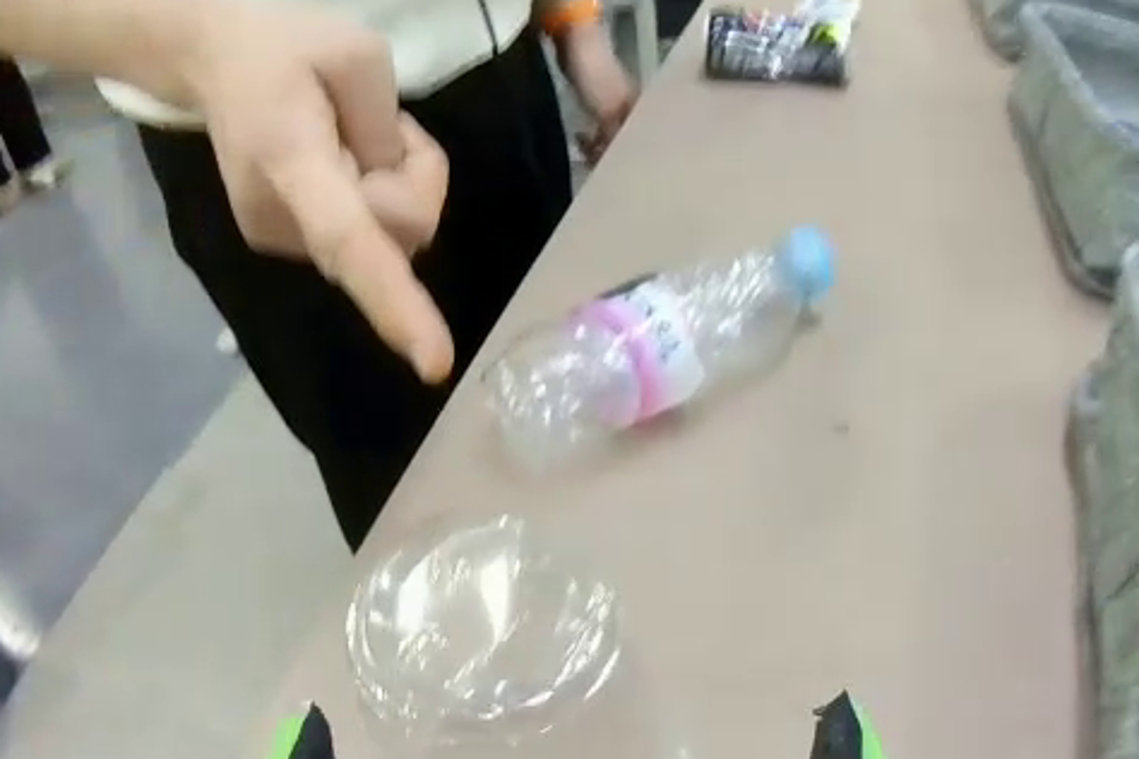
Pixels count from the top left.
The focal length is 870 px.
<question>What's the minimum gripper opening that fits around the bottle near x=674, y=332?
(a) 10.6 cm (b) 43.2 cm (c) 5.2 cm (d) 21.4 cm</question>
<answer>c</answer>
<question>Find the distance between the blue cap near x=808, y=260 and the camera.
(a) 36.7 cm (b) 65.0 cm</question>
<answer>a</answer>
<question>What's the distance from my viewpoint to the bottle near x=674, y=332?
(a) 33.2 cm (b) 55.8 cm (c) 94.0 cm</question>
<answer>a</answer>
